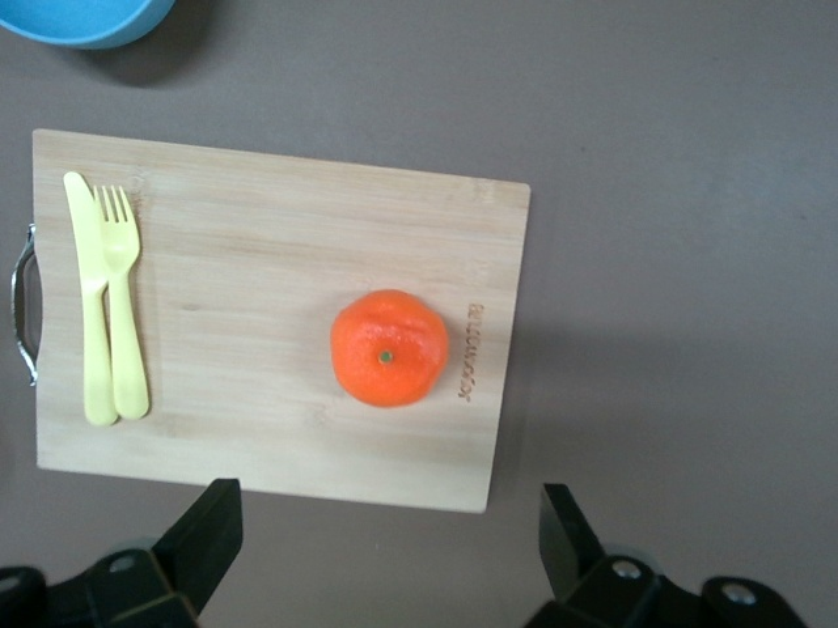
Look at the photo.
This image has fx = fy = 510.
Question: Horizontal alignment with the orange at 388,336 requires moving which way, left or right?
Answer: left

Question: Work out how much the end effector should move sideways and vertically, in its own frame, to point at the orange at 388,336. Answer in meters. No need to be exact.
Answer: left: 0.01 / up: 0.04

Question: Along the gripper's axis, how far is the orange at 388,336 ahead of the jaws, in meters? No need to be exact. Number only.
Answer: 0.14

